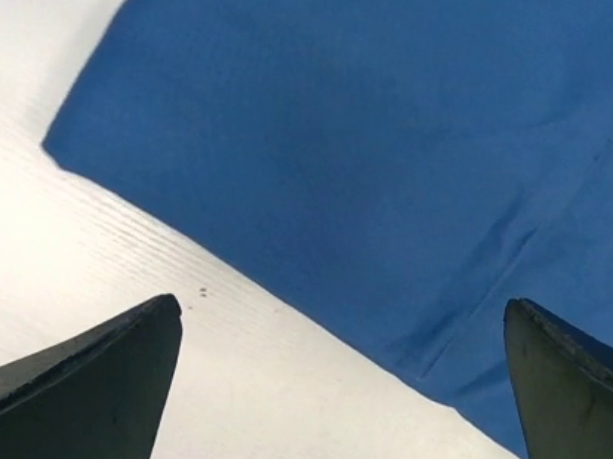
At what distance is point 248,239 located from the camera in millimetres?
292

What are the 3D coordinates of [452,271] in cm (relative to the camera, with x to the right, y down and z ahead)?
(7.8, 2.3, 30.6)

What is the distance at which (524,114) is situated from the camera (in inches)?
11.24

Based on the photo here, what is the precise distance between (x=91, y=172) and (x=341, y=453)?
8.06 inches

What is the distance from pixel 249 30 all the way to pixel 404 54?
73 mm

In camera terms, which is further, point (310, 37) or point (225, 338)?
point (225, 338)

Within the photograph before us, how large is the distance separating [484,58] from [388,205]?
85 millimetres

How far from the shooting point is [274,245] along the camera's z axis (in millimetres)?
294

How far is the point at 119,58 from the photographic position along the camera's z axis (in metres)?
0.266

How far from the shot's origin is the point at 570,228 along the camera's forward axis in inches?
12.03

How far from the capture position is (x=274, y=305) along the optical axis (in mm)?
307

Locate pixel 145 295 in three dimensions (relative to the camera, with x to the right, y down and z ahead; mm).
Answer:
(-80, 33, 301)

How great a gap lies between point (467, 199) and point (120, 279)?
0.589 feet

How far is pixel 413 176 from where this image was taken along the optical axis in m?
0.291

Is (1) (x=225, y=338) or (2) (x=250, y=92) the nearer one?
(2) (x=250, y=92)

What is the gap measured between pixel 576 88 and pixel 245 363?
0.224m

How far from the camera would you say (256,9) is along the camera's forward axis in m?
0.266

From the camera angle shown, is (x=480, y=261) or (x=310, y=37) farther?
(x=480, y=261)

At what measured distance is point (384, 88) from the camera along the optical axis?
0.912ft

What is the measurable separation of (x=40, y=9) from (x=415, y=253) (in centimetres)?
20.5

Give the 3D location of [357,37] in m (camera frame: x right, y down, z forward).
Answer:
(0.024, -0.089, 0.272)
